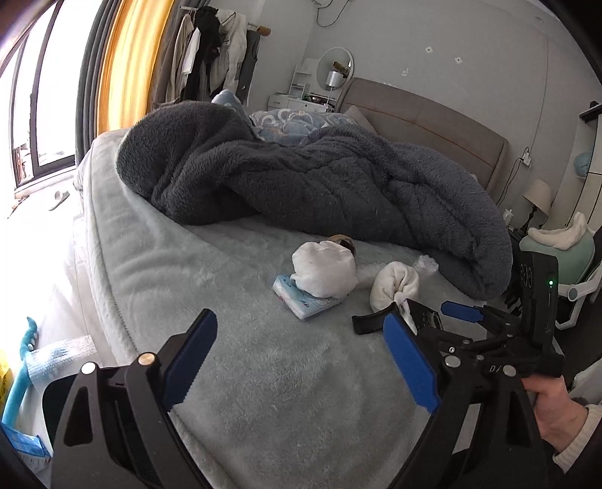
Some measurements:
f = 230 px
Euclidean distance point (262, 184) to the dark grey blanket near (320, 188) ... 4.4 inches
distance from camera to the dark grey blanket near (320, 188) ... 14.9 inches
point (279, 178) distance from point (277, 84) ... 95.9 inches
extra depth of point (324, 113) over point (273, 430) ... 52.1 inches
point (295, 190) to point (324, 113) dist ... 56.4 inches
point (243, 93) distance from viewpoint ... 64.0 inches
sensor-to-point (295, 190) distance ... 13.5 inches
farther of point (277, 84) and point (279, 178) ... Point (277, 84)
